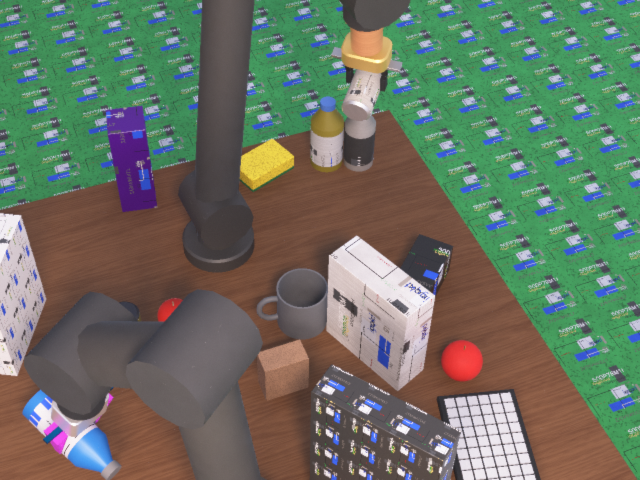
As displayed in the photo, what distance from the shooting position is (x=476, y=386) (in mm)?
1687

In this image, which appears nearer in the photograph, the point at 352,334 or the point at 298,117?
the point at 352,334

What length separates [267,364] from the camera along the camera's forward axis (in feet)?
5.27

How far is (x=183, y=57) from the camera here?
3644 millimetres

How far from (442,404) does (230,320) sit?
629 mm

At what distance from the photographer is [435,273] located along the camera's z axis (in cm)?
176.0

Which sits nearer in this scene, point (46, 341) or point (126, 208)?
point (46, 341)

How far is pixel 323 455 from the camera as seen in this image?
1.45 metres

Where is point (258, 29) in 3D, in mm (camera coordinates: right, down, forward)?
(-231, -791, 3763)

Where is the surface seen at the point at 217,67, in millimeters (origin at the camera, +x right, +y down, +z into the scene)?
(-158, -266, 1544)

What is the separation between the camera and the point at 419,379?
1.70 m

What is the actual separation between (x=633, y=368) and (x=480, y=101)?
1.16m

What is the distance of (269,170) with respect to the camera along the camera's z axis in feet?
6.49

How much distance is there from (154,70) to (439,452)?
257.7 cm

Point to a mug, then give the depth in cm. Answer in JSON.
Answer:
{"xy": [299, 294], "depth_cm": 178.8}

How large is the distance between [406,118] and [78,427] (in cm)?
223.8

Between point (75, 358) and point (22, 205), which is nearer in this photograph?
point (75, 358)

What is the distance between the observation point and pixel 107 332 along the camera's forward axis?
4.000ft
